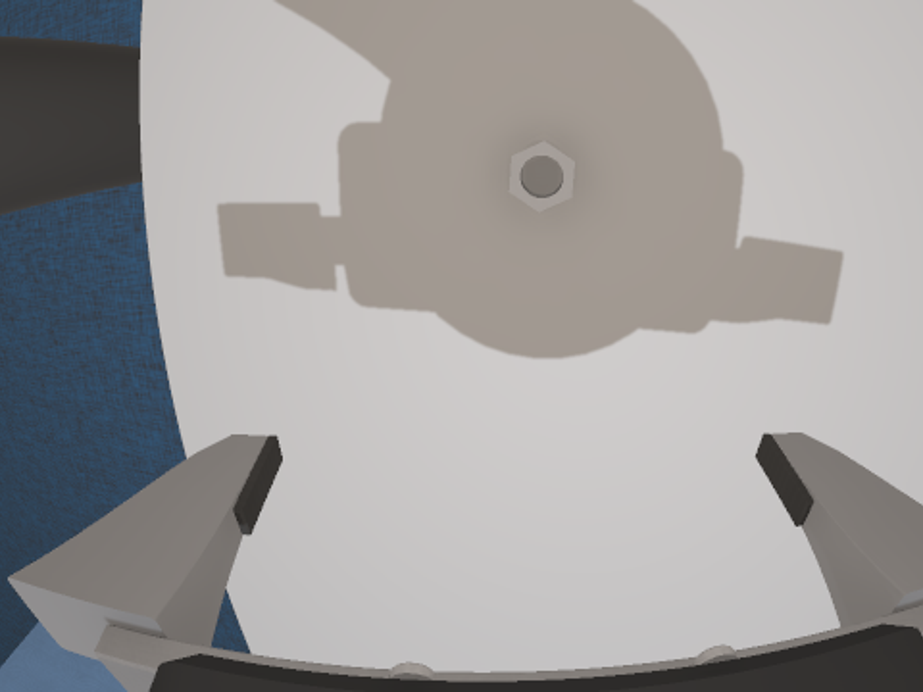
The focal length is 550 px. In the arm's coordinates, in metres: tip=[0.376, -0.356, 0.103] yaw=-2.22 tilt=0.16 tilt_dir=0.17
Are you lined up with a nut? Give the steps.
Nut: at (533, 198)
Going straight down, the gripper lands at: (536, 348)
Offset right in the picture ≈ -0.002 m
Offset up in the picture ≈ 0.045 m
Picture right, in the arm's axes = (cos(yaw), sin(yaw)) = (cos(-2.22), sin(-2.22)) = (-0.605, -0.797)
Picture up, in the arm's axes = (-sin(yaw), cos(yaw)) = (0.797, -0.605)
Move = offset right * picture right + offset up * picture up = -0.002 * (-0.605, -0.797) + 0.045 * (0.797, -0.605) = (0.037, -0.026) m
New position = tip + move = (0.376, -0.356) + (0.037, -0.026) = (0.413, -0.382) m
Length of the move = sqrt(0.037^2 + (-0.026)^2) = 0.045 m
Lined up (within 0.02 m)? 0.045 >= 0.02, so no
